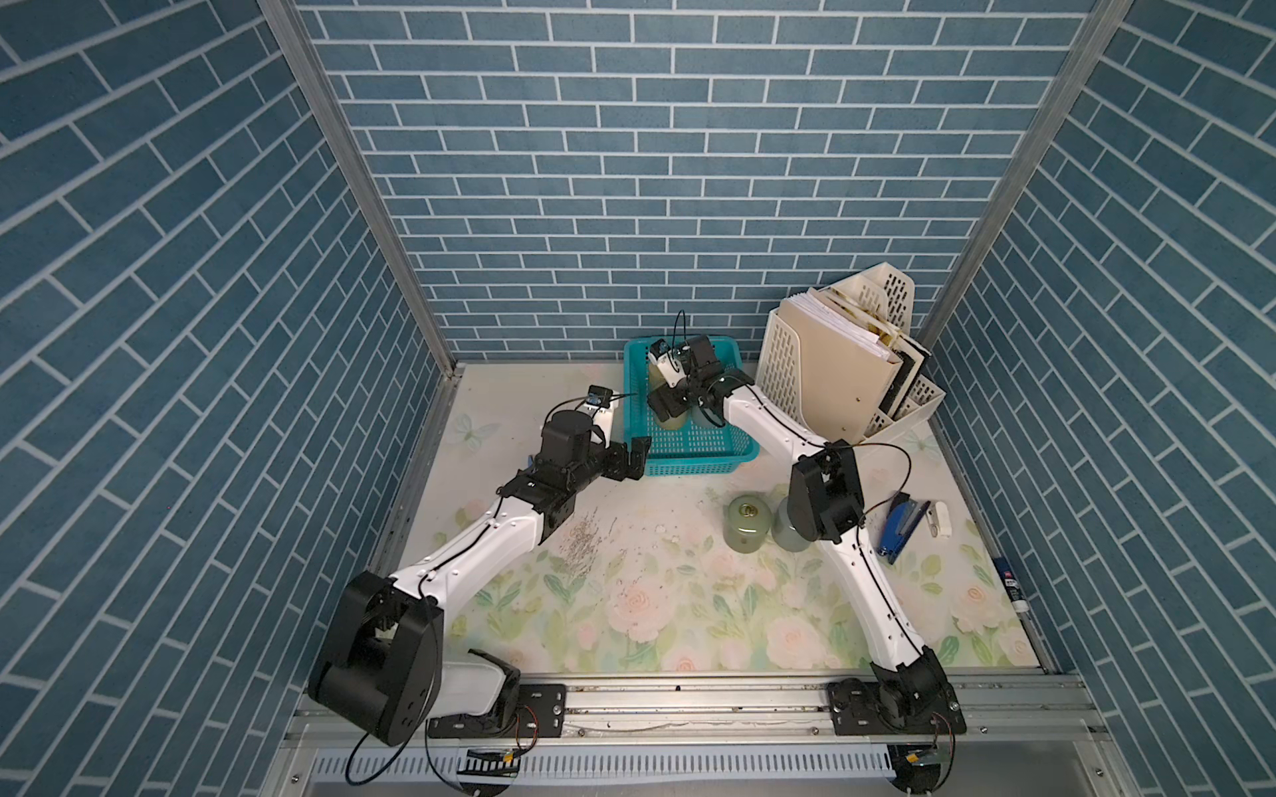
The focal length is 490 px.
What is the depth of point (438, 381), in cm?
125.4
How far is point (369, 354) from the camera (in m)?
0.950
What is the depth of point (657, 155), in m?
0.881
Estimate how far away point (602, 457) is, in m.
0.748
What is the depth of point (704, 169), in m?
0.903
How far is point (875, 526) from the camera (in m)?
0.957
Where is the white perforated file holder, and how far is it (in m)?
(886, 287), 1.081 m
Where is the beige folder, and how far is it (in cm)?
(847, 384), 85.2 cm
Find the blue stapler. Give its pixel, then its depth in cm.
(906, 513), 95.4 cm
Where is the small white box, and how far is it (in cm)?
(942, 524), 93.4 cm
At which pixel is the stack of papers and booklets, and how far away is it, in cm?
(843, 317), 88.6 cm
